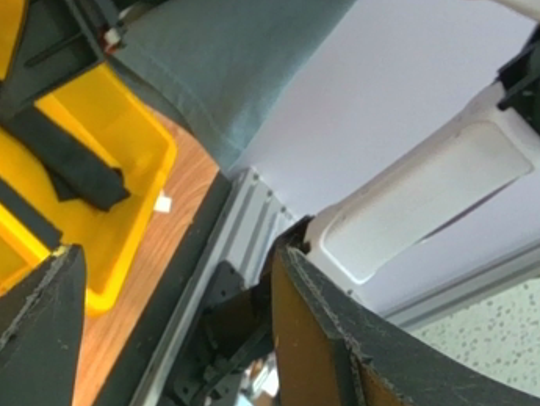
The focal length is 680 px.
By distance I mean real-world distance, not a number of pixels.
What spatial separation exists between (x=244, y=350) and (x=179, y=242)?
0.142 m

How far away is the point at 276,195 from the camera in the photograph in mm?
942

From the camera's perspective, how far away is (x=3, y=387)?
3.07 inches

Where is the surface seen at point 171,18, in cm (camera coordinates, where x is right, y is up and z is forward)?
(-8.8, 16.2, 58.3)

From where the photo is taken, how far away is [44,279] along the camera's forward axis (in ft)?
0.381

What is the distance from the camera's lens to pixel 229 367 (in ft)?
2.053

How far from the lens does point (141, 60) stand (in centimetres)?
60.7

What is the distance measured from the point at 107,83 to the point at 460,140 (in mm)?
322

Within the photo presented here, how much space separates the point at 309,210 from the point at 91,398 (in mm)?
498

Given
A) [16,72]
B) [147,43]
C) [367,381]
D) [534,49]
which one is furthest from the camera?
[147,43]

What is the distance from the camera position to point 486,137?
1.600 ft

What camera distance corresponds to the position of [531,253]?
0.894 meters

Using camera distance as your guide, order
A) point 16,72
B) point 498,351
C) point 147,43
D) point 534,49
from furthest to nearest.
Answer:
point 498,351
point 147,43
point 534,49
point 16,72

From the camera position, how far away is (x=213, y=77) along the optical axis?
0.583 m

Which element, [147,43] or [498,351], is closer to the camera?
[147,43]

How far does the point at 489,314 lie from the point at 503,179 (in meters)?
2.129

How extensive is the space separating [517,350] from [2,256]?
94.77 inches

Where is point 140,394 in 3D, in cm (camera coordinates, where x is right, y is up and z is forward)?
(-10.7, -15.5, 54.6)

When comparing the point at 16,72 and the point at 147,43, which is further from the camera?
the point at 147,43

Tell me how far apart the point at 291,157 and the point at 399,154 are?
13.8 cm

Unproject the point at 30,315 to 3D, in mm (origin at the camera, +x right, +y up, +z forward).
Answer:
(-36, -17, 97)

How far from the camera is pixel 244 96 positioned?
57.5cm

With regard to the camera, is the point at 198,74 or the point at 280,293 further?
the point at 198,74
